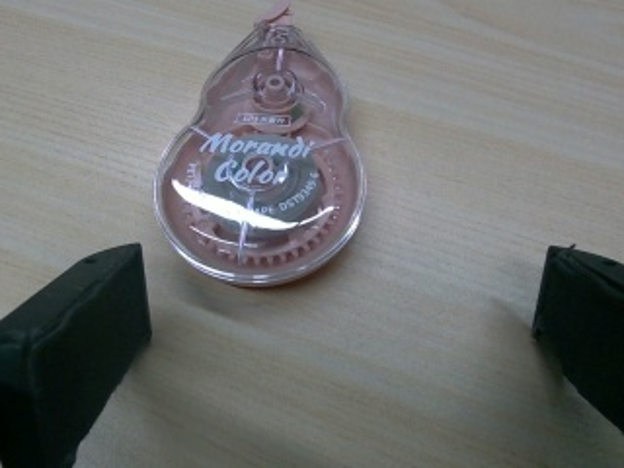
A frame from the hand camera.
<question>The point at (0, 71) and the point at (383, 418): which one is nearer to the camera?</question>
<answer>The point at (383, 418).</answer>
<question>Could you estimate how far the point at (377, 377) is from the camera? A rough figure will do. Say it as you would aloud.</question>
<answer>Ninety-seven millimetres.</answer>
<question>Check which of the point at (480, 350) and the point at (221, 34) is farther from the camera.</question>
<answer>The point at (221, 34).</answer>
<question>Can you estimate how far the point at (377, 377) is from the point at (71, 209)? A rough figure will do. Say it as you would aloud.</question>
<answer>Ninety-four millimetres.</answer>
